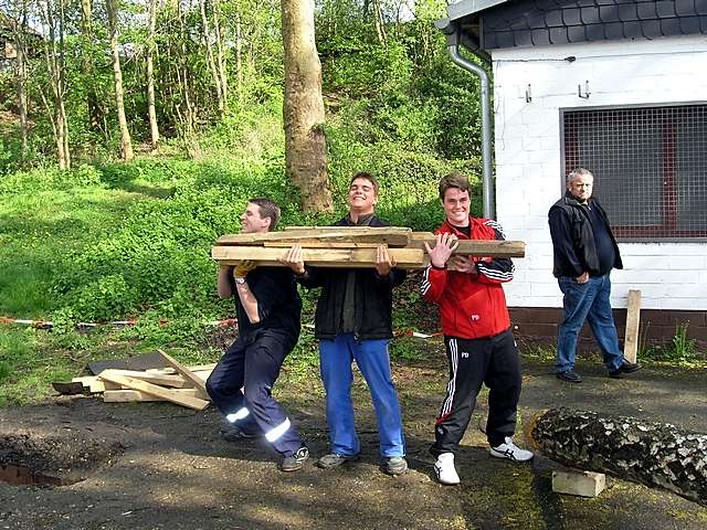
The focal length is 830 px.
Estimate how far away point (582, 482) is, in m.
4.758
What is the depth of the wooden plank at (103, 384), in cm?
766.0
